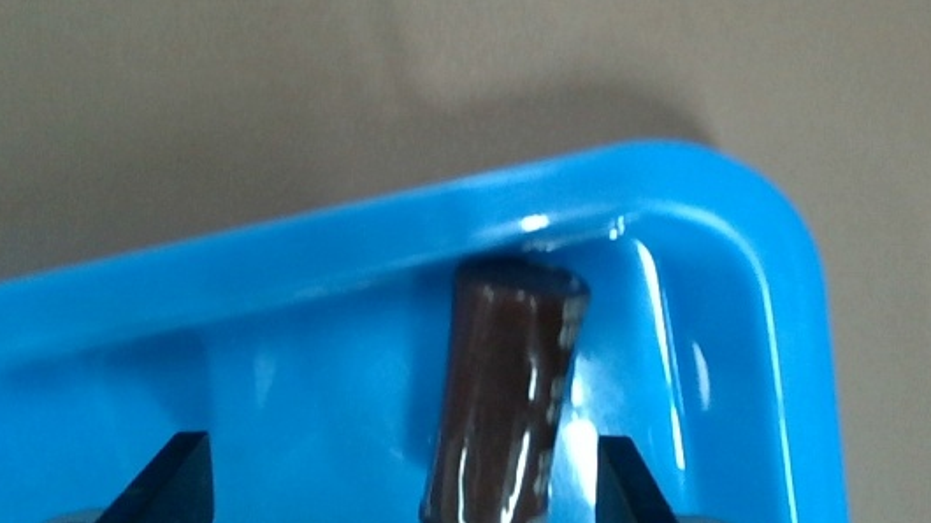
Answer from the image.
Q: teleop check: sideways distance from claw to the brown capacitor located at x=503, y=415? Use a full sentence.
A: The arm's lateral step to align the jaws with the brown capacitor located at x=503, y=415 is 2.2 centimetres right.
